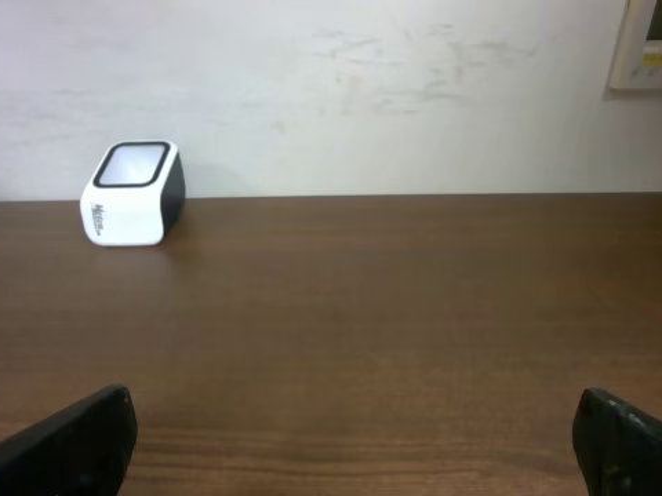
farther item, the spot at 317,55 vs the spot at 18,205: spot at 18,205
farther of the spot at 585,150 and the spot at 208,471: spot at 585,150
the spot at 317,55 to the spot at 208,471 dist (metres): 0.464
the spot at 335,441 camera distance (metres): 0.283
